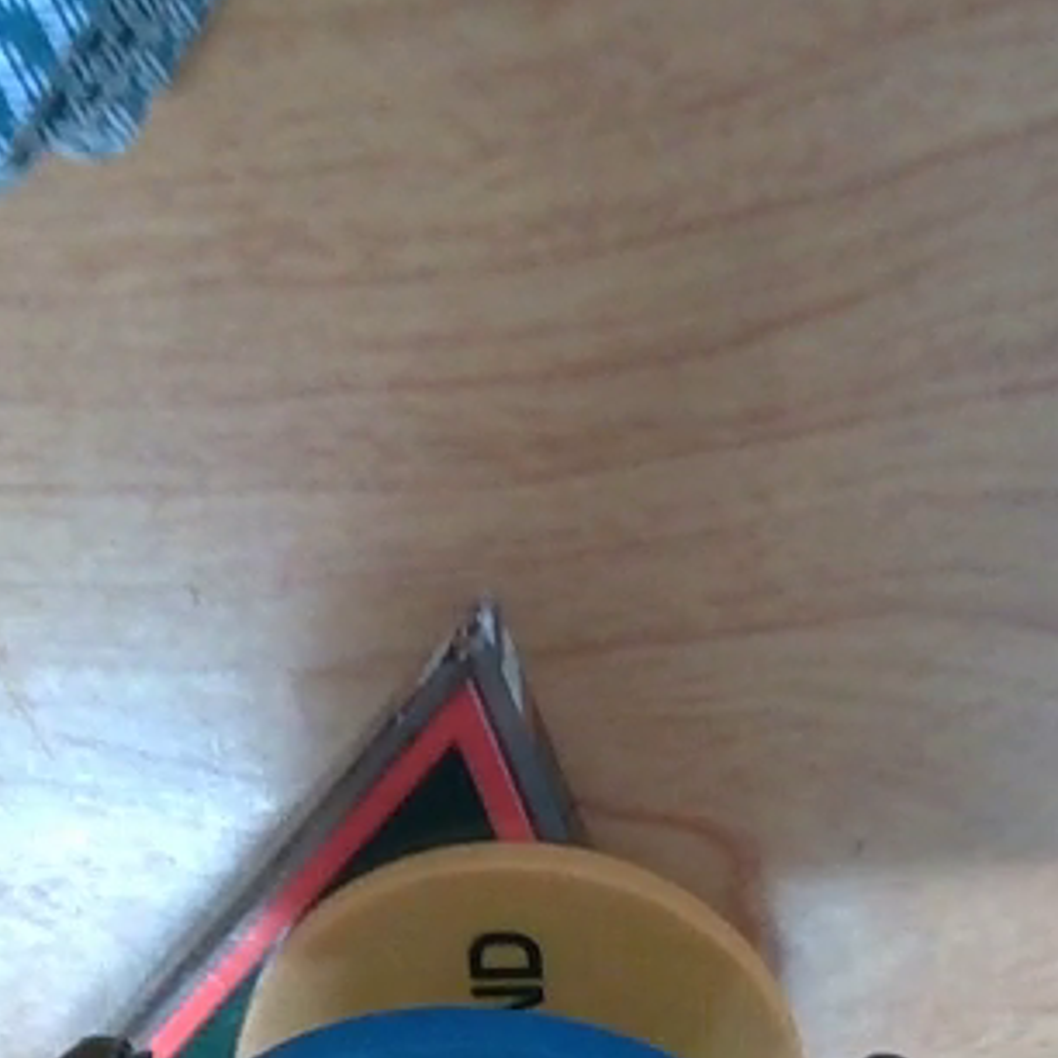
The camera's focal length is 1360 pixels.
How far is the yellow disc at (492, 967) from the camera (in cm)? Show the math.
Real span ~ 4.1 cm
Opposite edges: (292, 935), (790, 1015)
Span in pixels = sqrt((790 - 292)**2 + (1015 - 935)**2) = 504 px
Distance = focal length * real span / span in pixels = 1360 * 4.1 / 504 = 11.1 cm
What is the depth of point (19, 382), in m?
0.11
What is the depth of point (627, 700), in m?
0.12
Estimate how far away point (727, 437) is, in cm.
10.7
